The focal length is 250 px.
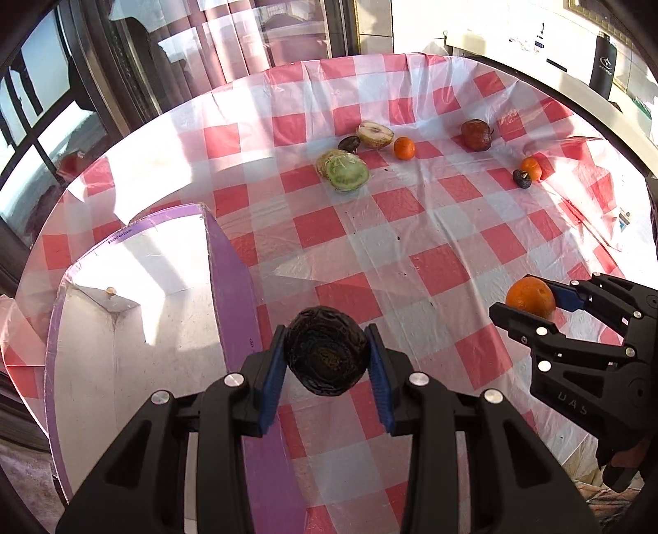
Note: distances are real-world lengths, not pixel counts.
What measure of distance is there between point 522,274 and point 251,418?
33.2 centimetres

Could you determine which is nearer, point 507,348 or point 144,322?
point 507,348

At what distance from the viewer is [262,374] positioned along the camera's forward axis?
8.1 centimetres

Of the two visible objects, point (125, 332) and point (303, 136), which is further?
point (303, 136)

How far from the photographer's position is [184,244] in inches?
9.37

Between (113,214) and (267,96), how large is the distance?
1.027 ft

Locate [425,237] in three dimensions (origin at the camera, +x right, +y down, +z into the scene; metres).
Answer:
(0.120, -0.041, 0.297)

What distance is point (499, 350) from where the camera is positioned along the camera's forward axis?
0.214 metres

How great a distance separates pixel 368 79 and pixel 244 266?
37.1 centimetres

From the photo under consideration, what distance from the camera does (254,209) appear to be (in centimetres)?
35.7

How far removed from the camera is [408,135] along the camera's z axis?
1.385 ft

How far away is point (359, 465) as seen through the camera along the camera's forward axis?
0.588 ft

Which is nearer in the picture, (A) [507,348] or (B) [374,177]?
(A) [507,348]

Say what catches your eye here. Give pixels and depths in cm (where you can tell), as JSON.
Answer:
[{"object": "purple box", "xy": [235, 296]}, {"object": "dark wrinkled fruit", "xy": [327, 355], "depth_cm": 10.0}]

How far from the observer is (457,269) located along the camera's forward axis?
0.269 meters

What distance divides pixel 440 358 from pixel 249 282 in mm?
215

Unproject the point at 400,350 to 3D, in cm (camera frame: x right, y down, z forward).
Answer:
(7.1, 7.8, 23.2)

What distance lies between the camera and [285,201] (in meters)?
0.357
